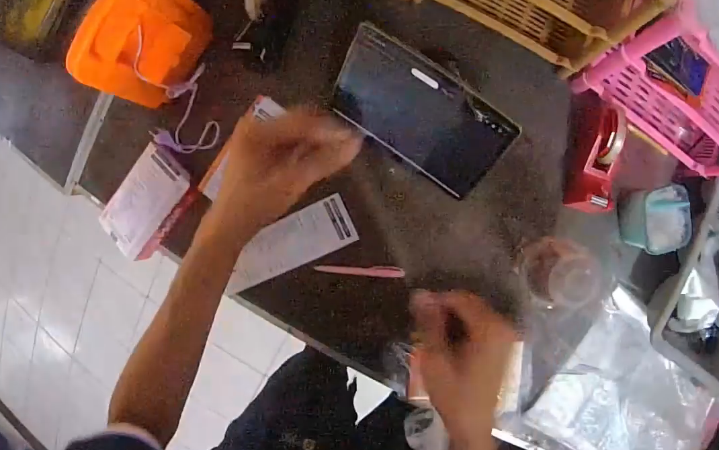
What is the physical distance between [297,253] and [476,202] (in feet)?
0.976

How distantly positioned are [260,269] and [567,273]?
0.473 metres

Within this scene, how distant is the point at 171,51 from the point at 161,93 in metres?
0.078

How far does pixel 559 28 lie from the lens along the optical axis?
0.576m

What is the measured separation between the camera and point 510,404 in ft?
1.720

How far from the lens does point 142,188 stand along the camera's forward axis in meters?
0.603

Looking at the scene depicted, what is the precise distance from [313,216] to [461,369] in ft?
1.330

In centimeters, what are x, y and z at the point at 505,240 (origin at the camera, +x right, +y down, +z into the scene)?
(23.4, 2.6, 63.2)

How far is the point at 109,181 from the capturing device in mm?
680

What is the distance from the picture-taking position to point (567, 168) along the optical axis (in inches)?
23.18

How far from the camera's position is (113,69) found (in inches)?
19.79

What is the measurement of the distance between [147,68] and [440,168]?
19.08 inches

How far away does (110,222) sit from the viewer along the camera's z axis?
61.4cm

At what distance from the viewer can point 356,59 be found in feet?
1.986

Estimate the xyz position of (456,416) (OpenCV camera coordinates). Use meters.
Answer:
(0.078, 0.149, 0.291)

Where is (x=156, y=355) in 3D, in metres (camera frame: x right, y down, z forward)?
(-0.176, 0.118, 0.319)

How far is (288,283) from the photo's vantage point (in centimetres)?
66.6
